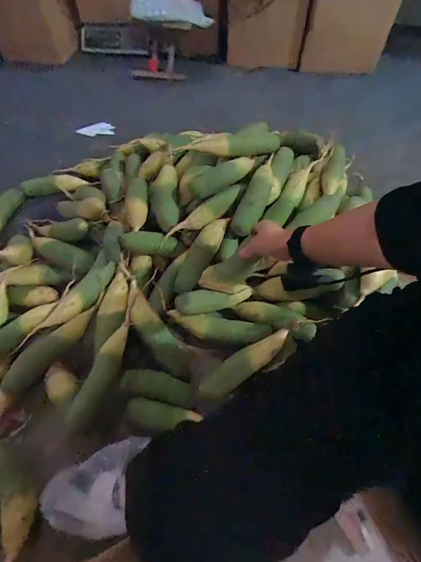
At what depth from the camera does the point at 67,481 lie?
535 millimetres

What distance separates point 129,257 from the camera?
0.801m

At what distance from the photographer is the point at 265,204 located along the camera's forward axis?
2.649 feet

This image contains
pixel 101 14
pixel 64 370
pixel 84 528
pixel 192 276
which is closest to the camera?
pixel 84 528

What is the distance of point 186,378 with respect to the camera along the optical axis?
0.667 metres

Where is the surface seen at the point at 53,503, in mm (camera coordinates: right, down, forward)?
(-262, 371, 523)

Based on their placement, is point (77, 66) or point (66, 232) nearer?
point (66, 232)

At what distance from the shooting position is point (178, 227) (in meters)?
0.779

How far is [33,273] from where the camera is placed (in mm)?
787

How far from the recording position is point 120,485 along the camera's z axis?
0.473 metres

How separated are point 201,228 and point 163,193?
18.5 cm

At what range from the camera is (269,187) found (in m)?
0.802

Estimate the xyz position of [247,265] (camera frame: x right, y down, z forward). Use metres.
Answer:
(0.082, -0.035, 0.702)

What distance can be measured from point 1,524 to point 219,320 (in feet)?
1.758

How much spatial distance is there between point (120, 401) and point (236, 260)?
1.251ft

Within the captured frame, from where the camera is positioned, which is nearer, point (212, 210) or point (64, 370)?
point (64, 370)

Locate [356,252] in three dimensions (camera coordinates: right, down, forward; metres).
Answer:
(0.192, -0.038, 0.413)

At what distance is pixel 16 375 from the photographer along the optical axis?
0.642 meters

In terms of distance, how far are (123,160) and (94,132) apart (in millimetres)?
361

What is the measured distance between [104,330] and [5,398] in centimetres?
22.7

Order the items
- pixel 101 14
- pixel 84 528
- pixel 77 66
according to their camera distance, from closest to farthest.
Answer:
pixel 84 528, pixel 101 14, pixel 77 66

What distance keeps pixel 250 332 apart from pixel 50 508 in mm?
479
